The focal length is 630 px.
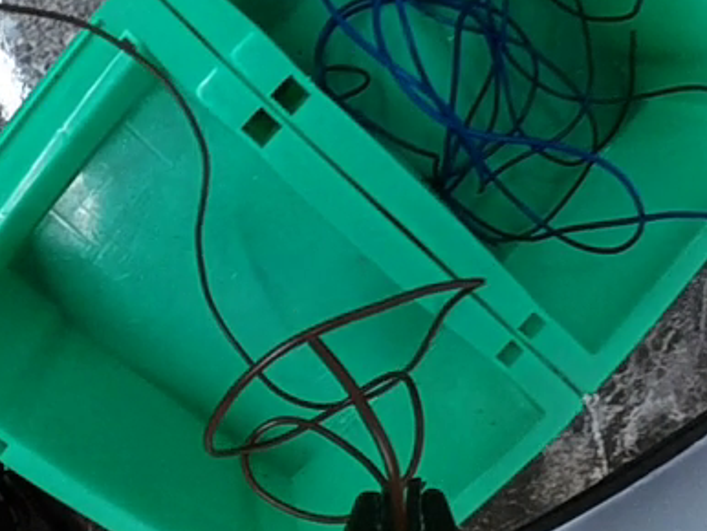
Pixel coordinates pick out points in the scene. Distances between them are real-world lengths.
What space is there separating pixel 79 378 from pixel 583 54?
8.55 inches

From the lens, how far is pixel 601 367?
0.575 feet

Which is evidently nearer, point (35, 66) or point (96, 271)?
point (35, 66)

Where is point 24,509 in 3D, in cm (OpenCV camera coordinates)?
(-13.8, 10.5, 22.9)

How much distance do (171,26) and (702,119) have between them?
0.173 m

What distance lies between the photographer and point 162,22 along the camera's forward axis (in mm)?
144

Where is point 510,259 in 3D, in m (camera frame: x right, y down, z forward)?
(0.058, -0.002, 0.230)

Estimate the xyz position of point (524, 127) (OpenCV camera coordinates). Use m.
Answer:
(0.064, -0.051, 0.225)

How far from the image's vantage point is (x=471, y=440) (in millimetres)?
188

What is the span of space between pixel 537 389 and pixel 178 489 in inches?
4.54

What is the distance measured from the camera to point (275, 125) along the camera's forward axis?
0.453ft

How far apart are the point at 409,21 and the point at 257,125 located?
9.7cm

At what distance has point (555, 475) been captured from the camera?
291mm

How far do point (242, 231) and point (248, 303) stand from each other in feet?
0.088

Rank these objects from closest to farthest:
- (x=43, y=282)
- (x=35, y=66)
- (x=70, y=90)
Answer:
(x=70, y=90)
(x=35, y=66)
(x=43, y=282)

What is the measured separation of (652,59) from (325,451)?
0.647 ft

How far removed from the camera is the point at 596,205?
213 mm

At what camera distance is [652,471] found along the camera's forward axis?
0.361 meters

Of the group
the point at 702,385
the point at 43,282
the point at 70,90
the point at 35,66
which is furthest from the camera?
the point at 702,385

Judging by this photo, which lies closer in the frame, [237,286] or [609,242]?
[609,242]

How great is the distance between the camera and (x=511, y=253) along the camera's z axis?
0.755 feet

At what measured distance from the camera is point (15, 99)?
0.193 m

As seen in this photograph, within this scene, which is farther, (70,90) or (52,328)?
(52,328)
